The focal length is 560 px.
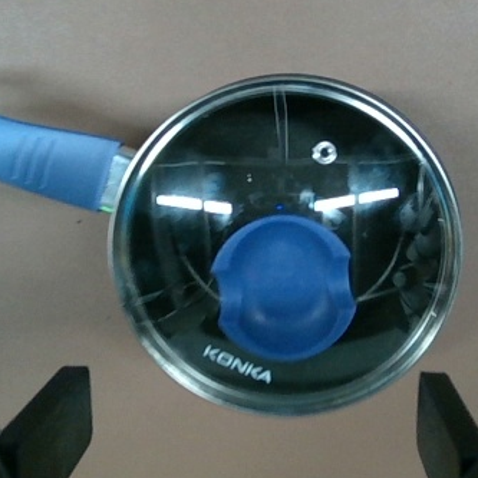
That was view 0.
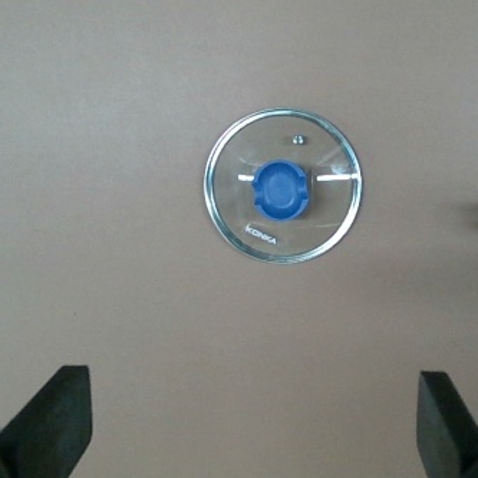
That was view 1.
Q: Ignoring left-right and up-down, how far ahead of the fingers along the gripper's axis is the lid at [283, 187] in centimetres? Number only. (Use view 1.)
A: 40.1
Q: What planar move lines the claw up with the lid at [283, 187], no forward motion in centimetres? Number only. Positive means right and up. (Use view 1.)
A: (+0.3, +3.3)
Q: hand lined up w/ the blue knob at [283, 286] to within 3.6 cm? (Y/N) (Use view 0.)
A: Y
